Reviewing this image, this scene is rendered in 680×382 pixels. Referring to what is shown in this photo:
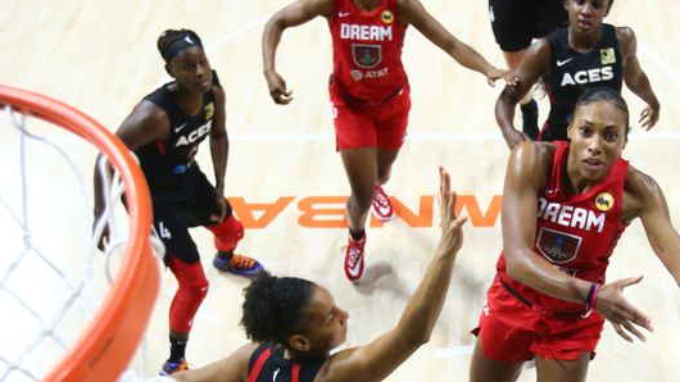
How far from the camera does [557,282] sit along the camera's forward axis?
9.63ft

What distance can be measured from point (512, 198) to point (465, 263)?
1.68 m

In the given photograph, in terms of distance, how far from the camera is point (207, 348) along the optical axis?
4.46 metres

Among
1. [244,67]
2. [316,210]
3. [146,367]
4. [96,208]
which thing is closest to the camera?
[96,208]

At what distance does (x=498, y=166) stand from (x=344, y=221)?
98 cm

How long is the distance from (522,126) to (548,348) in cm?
234

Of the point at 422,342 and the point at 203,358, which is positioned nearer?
the point at 422,342

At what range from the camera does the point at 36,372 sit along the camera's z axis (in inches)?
168

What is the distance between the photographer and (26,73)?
6509 millimetres

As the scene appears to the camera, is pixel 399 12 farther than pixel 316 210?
No

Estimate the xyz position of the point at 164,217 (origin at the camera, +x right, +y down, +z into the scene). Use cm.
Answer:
(-73, 11, 394)

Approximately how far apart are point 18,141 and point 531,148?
3.70 metres

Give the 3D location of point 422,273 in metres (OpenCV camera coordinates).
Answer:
(0.42, 0.42, 4.76)

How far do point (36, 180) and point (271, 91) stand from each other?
6.48 ft

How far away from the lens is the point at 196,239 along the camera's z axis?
16.7 ft

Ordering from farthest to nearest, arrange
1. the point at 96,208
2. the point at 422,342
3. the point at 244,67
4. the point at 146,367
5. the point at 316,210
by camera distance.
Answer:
the point at 244,67 → the point at 316,210 → the point at 146,367 → the point at 96,208 → the point at 422,342

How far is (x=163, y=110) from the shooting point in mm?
3749

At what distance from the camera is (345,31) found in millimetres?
4270

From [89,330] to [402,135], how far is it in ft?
9.45

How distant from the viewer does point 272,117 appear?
593 centimetres

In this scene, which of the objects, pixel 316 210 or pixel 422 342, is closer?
pixel 422 342

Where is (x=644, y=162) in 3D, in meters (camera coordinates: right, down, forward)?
(1.74, -0.16, 5.33)

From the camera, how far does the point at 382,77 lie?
4357mm
